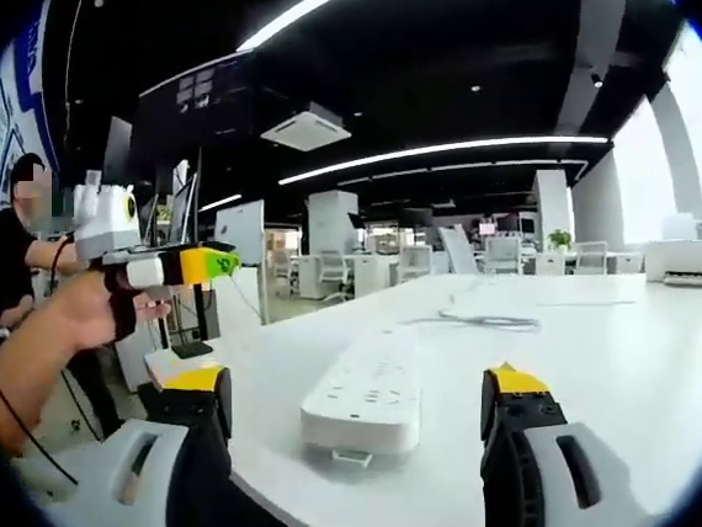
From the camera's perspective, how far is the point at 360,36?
69.82 inches

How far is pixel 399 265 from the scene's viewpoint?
153.59 inches

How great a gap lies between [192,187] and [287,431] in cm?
80.4

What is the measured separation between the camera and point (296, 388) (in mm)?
232

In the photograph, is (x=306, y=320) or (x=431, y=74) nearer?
(x=306, y=320)

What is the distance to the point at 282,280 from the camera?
17.267ft

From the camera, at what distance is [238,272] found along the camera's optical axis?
1914mm

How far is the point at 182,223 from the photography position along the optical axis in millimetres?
706

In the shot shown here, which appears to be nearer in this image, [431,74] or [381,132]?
[431,74]

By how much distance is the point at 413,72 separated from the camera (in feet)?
7.674

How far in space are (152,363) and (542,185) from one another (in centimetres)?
653.7

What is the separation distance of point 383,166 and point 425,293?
493.7cm

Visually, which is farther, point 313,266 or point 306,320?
point 313,266

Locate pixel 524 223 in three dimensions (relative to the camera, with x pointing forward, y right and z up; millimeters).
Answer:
(5243, 4203, 946)

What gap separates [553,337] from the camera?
28.8 cm

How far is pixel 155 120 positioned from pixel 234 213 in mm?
1970

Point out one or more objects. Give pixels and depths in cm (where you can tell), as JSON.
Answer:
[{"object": "white power strip", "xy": [370, 394], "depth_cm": 15.9}, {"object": "white counter", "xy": [604, 350]}]

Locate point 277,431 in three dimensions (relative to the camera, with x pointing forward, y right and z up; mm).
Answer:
(161, -56, -128)
